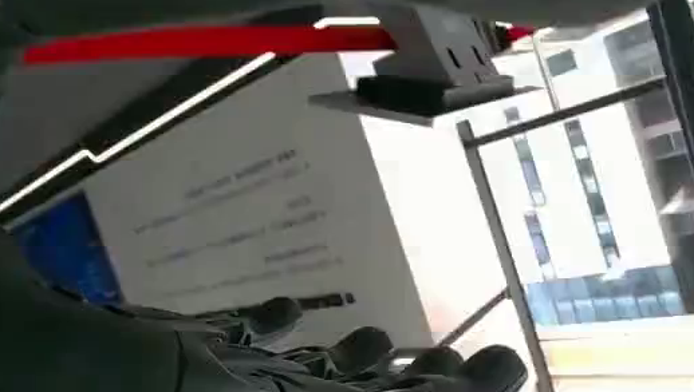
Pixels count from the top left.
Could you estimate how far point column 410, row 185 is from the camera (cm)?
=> 358.0 centimetres
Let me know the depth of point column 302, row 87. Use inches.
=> 141.7 inches
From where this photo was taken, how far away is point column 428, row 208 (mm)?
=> 3654 millimetres
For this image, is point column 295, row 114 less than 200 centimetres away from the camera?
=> No
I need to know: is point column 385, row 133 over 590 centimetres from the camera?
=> No
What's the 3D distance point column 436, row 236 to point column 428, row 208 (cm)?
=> 18.5 centimetres
